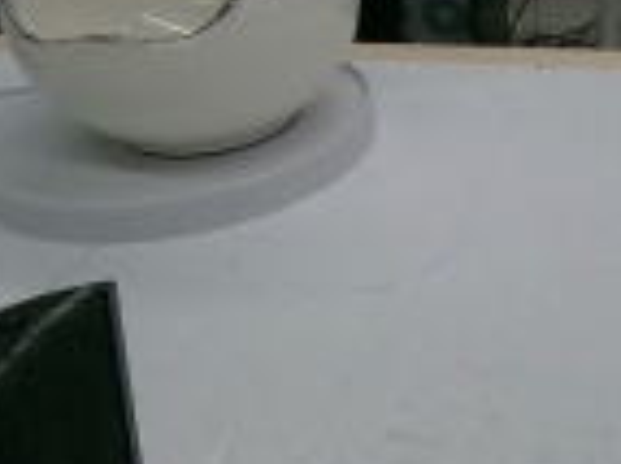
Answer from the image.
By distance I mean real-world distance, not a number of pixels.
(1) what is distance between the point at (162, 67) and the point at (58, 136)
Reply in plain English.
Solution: roughly 0.098 metres
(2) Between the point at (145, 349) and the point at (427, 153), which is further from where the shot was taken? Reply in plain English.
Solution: My answer is the point at (427, 153).
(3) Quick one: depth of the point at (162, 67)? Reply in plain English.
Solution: Somewhere near 0.341 metres.
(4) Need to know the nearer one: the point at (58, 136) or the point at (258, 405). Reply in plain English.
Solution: The nearer one is the point at (258, 405).
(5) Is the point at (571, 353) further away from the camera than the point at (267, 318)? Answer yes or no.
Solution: no
